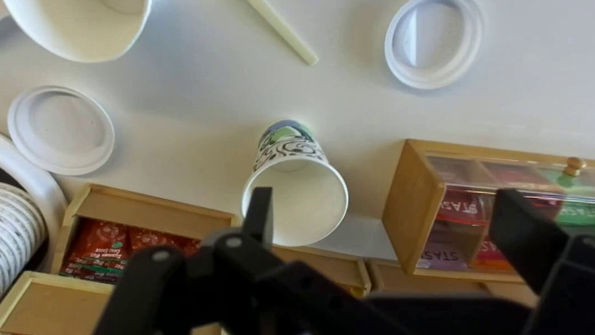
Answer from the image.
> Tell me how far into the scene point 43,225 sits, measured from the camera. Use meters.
Maybe 0.418 m.
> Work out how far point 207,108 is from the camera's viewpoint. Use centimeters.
Approximately 40.9 cm.
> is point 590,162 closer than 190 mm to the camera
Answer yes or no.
no
